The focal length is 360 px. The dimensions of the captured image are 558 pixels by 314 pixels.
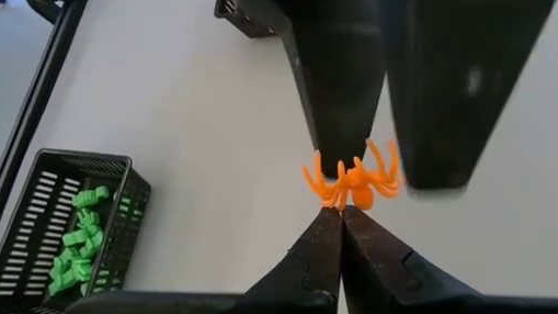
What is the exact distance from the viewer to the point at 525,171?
0.824 ft

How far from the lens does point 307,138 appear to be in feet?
1.034

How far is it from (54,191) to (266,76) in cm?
23.2

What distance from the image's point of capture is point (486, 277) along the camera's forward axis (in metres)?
0.235

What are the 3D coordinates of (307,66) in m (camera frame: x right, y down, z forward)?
(0.009, -0.027, 0.107)

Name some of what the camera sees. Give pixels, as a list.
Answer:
- small orange plastic spider (353,178)

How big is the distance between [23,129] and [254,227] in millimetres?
309

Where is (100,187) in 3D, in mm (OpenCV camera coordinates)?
(-175, 30, 355)

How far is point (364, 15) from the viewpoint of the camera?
108 millimetres

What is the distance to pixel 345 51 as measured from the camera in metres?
0.107

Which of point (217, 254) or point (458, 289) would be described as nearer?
point (458, 289)

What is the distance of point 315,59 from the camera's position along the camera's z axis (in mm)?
107

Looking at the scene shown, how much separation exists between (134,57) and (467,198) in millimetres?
376

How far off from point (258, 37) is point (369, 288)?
0.340 meters

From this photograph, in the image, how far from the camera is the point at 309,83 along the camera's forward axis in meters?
0.108

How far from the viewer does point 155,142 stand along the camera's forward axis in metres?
0.367

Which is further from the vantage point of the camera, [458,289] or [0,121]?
[0,121]
